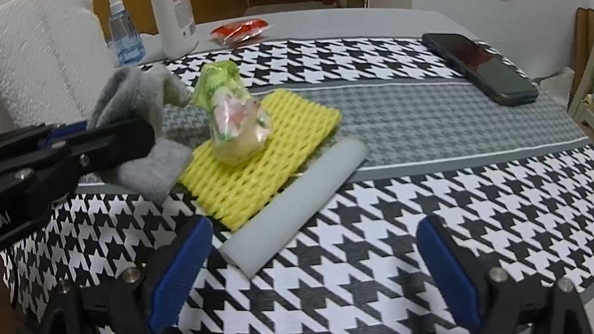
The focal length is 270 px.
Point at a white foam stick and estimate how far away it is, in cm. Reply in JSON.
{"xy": [269, 231], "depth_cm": 13.3}
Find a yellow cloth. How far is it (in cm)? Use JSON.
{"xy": [232, 193], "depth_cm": 15.1}
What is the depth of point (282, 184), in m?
0.17
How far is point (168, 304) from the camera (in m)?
0.07
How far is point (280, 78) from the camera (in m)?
0.27
